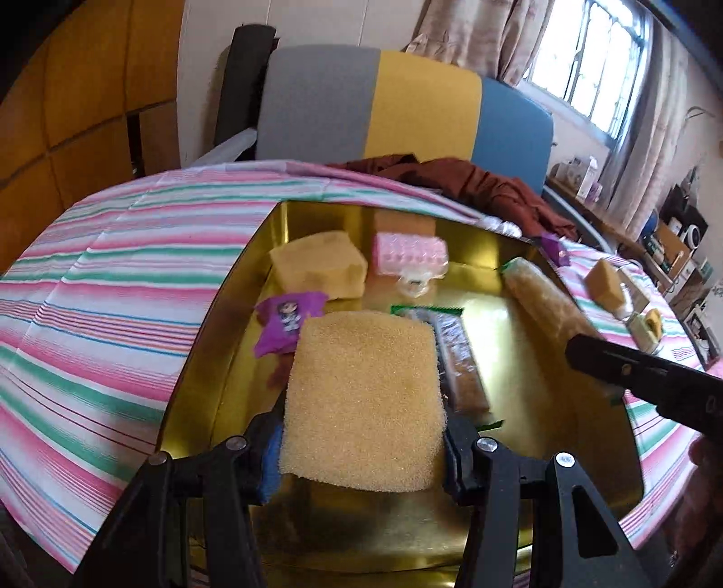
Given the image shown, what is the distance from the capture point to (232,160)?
1.976 feet

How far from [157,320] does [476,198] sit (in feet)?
1.533

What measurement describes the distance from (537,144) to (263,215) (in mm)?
1105

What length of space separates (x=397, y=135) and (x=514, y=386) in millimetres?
882

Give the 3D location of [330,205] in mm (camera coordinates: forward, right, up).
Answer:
(245, -27, 104)

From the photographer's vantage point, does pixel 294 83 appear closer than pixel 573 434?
No

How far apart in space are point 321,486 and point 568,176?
1.638m

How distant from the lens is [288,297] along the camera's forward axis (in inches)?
7.04

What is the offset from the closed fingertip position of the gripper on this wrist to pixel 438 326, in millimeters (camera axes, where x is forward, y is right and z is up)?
(59, 56, 28)

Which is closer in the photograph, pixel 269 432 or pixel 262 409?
pixel 269 432

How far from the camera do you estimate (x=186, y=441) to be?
0.103m

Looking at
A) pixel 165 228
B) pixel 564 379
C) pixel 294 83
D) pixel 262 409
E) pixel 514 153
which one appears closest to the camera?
pixel 262 409

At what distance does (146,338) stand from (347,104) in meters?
0.899

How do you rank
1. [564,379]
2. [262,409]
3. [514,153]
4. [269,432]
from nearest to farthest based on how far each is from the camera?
[269,432] → [262,409] → [564,379] → [514,153]

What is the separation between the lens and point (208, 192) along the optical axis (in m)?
0.354

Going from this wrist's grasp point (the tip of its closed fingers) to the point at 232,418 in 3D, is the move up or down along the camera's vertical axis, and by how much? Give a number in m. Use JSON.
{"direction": "down", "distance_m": 0.026}

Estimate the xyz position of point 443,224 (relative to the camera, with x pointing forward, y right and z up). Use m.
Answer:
(0.256, 0.083, 0.091)

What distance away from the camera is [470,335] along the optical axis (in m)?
0.222

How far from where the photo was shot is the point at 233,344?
0.169m

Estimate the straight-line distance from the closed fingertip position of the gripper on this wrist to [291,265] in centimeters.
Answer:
11.8

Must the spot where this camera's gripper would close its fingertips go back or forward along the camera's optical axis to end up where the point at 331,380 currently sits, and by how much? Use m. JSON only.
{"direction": "back", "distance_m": 0.037}

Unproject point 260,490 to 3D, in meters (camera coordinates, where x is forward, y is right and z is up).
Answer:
(0.062, -0.028, -0.048)

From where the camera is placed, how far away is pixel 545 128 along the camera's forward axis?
74.2cm

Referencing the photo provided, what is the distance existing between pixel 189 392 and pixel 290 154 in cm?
92.2

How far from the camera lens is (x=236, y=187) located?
0.365m

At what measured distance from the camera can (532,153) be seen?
797mm

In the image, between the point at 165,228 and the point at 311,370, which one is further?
the point at 165,228
